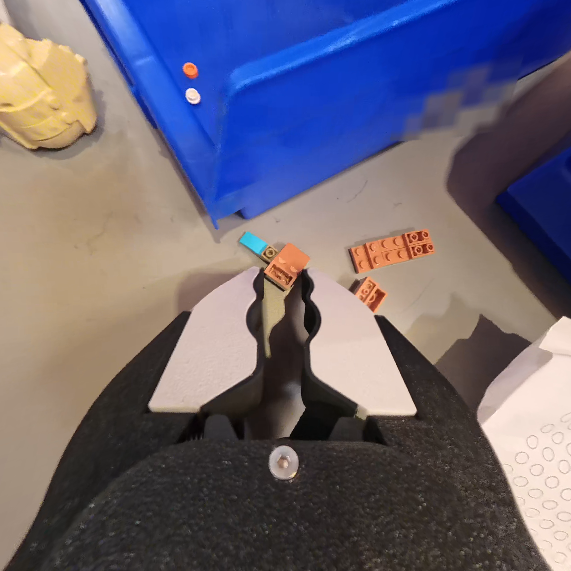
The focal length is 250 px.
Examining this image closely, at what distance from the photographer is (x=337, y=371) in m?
0.073

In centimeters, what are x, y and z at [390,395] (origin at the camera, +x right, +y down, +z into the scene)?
(2.8, 2.9, 6.7)

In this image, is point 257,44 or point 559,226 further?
point 257,44

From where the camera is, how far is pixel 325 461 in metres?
0.050

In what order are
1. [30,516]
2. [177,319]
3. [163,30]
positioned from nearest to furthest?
[177,319] → [30,516] → [163,30]

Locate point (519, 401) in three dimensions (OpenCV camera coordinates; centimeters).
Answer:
(10.2, 5.1, 11.0)

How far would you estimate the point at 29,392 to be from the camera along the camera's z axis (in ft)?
0.427

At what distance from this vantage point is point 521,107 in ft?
0.594

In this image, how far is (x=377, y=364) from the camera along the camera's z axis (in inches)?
3.00

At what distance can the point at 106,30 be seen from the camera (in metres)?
0.106

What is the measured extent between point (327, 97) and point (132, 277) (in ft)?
0.432

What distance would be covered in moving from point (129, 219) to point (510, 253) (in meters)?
0.240

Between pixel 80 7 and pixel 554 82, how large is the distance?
0.328 meters

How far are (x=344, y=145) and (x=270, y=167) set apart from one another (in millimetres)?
43

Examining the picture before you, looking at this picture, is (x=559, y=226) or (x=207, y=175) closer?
(x=207, y=175)

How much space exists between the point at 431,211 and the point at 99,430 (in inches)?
7.58

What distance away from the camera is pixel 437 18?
6.3 cm

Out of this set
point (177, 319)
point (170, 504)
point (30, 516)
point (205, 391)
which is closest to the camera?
point (170, 504)

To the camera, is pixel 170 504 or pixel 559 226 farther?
pixel 559 226

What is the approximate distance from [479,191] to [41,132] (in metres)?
0.257

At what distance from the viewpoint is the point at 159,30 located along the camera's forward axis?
16.1 centimetres

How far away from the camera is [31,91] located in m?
0.113

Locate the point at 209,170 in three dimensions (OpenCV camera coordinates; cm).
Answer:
(-3.0, -4.5, 9.9)
